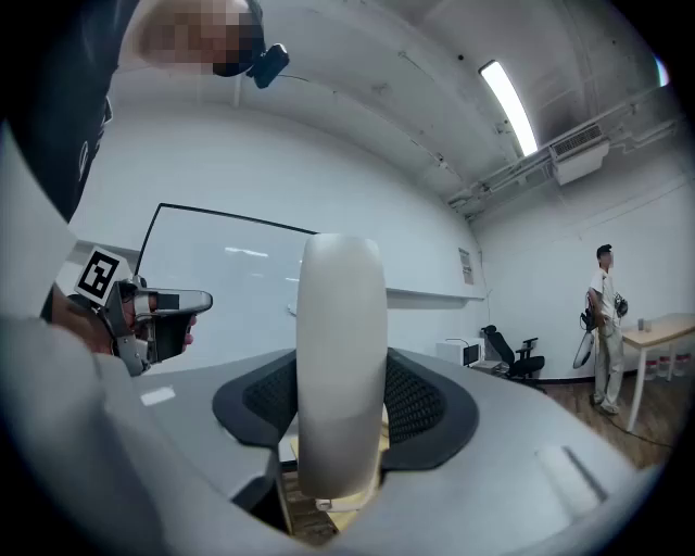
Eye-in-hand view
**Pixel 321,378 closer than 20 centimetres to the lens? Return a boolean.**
true

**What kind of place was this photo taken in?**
It was taken indoors, in a room with white walls and a wood-look floor.

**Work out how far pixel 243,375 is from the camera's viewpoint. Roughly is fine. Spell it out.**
five centimetres

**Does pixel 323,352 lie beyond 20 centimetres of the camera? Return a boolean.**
false

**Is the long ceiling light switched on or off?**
The long ceiling light is switched on.

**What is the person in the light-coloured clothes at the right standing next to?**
A wooden-topped table

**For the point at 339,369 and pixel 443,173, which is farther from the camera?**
pixel 443,173

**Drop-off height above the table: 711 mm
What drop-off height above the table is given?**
The drop-off height given is 711 mm above the table.

